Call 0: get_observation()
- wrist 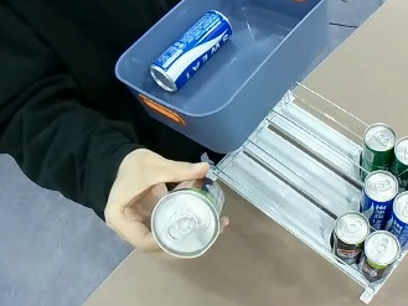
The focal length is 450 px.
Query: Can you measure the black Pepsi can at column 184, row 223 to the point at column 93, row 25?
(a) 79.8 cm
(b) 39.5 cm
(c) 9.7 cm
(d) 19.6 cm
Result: b
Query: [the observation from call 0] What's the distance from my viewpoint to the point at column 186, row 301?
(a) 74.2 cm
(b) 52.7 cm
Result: a
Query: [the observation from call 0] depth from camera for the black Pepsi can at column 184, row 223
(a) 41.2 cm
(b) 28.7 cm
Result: a
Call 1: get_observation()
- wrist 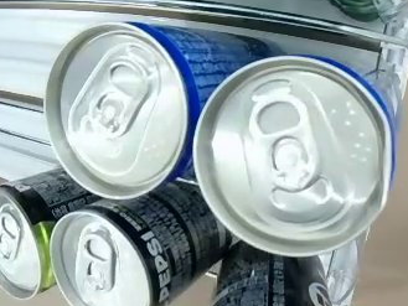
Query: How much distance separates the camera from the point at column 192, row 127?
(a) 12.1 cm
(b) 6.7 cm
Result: a
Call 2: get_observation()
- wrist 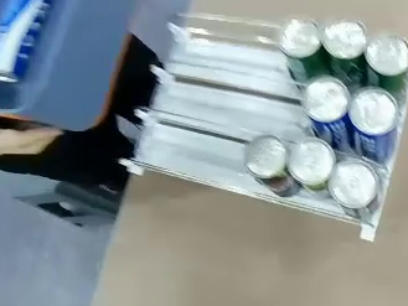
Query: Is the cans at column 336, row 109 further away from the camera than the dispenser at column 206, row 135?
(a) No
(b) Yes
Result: a
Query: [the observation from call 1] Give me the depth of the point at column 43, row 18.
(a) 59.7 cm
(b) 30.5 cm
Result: b
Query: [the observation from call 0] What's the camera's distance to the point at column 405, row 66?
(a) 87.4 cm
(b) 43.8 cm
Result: a
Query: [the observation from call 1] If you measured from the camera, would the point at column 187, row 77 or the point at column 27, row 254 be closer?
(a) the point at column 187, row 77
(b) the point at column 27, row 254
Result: a
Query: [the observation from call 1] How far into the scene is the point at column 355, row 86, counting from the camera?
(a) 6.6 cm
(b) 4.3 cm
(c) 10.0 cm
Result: c
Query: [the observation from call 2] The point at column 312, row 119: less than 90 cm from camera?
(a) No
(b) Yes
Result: b
